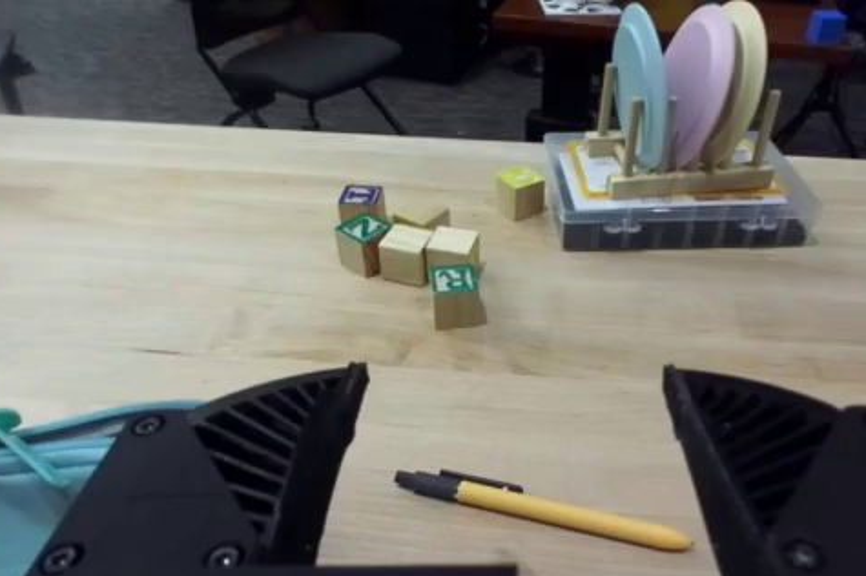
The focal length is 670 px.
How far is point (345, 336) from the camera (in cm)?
42.8
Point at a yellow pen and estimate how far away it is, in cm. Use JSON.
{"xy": [451, 485], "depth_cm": 33.3}
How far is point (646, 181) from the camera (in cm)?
49.1
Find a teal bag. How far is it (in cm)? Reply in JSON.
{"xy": [0, 482], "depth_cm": 25.3}
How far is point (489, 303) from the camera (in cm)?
45.8
